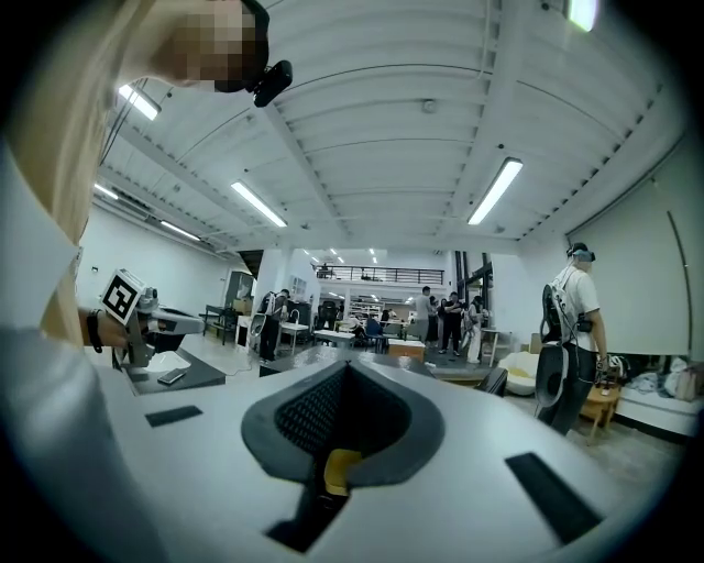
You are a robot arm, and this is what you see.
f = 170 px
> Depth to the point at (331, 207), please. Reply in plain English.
The point at (331, 207) is at a depth of 2.37 m.
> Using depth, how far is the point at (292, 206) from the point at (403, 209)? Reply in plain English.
The vector from the point at (292, 206) to the point at (403, 209) has a length of 1.72 m.
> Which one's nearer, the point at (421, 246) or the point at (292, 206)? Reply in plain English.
Comparing the point at (421, 246) and the point at (292, 206), the smaller distance from the camera belongs to the point at (292, 206).
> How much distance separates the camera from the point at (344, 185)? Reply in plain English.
In this image, the depth of the point at (344, 185) is roughly 1.96 m.
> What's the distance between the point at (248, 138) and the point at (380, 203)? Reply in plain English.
Straight-line distance, the point at (248, 138) to the point at (380, 203): 1.82 m.
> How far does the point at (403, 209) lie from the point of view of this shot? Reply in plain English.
From the viewpoint of this photo, the point at (403, 209) is 2.26 m away.
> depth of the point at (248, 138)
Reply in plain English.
In camera coordinates, the point at (248, 138) has a depth of 1.28 m.
